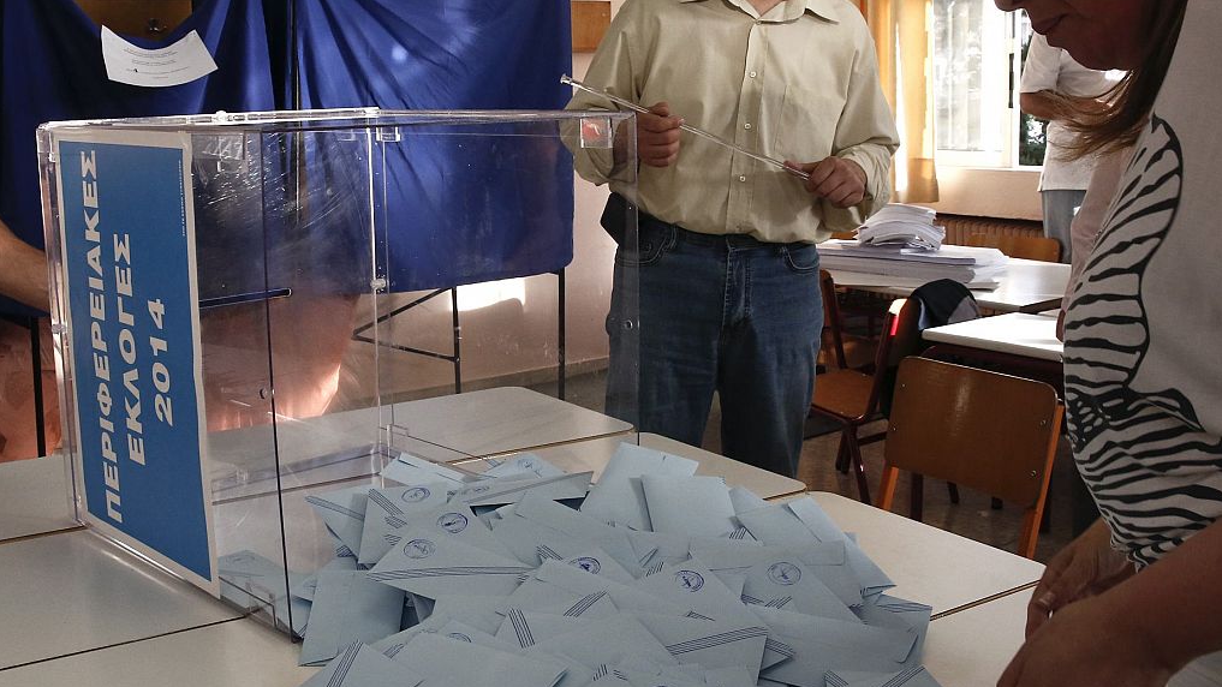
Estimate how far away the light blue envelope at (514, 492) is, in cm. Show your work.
Edges: (455, 496), (590, 485)
Actual size ~ 16.1 cm
Apparent size = sqrt((590 - 455)**2 + (496 - 485)**2) = 135 px
Focal length ~ 1250 px
Distance from the camera = focal length * actual size / apparent size = 1250 * 16.1 / 135 = 149.1 cm
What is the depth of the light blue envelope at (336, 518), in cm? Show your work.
Edges: (351, 489), (351, 555)
Actual size ~ 7.3 cm
Apparent size = 555 - 489 = 66 px
Distance from the camera = focal length * actual size / apparent size = 1250 * 7.3 / 66 = 138.3 cm
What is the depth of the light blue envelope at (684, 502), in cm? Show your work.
Edges: (646, 506), (733, 508)
Actual size ~ 10.1 cm
Apparent size = sqrt((733 - 646)**2 + (508 - 506)**2) = 87 px
Distance from the camera = focal length * actual size / apparent size = 1250 * 10.1 / 87 = 145.1 cm
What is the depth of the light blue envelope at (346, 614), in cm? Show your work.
Edges: (307, 617), (402, 617)
Actual size ~ 9.2 cm
Apparent size = 402 - 307 = 95 px
Distance from the camera = focal length * actual size / apparent size = 1250 * 9.2 / 95 = 121.1 cm
